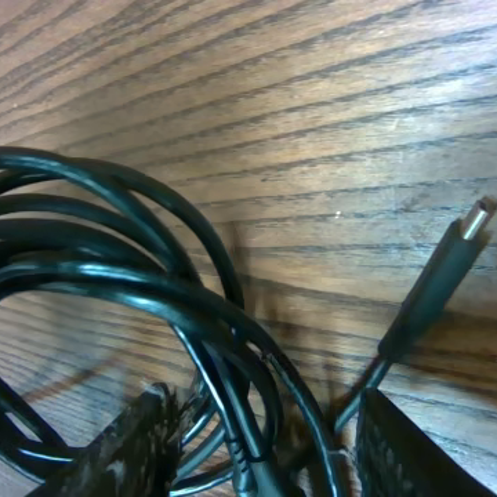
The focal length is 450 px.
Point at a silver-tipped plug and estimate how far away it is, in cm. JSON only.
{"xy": [475, 221], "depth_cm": 9.7}
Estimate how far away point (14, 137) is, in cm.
17.7
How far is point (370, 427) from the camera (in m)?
0.083
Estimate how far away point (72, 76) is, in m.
0.156
